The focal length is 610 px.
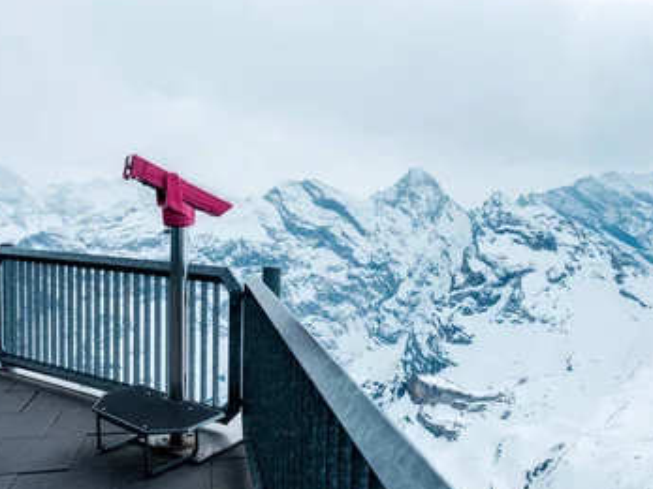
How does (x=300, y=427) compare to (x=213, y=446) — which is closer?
(x=300, y=427)

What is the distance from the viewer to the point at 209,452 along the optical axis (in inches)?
163

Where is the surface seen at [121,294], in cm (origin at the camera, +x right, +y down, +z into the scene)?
(-164, 39, 497)

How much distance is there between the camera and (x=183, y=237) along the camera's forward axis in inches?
170

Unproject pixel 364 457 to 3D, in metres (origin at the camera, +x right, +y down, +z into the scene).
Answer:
(0.08, 0.45, 1.30)

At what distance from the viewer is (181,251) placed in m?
4.32

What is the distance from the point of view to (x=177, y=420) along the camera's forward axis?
153 inches

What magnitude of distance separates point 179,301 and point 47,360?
198 cm

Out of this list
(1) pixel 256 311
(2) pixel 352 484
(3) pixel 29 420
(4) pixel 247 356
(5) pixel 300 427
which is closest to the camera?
(2) pixel 352 484

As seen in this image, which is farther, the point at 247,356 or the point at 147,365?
the point at 147,365

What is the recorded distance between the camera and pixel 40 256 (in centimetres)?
548

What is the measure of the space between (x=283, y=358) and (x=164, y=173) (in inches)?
81.9

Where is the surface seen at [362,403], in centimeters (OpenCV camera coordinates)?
(8, 37, 142)

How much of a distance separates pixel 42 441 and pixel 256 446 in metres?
1.78

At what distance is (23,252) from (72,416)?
1.70 meters

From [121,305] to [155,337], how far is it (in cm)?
49

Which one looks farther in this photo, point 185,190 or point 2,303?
point 2,303

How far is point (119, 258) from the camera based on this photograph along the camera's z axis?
4.84 m

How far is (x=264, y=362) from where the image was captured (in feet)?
10.2

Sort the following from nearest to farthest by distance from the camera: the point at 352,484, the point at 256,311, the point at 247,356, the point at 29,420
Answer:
the point at 352,484 → the point at 256,311 → the point at 247,356 → the point at 29,420

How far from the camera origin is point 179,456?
409cm

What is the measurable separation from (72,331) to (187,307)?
1464mm
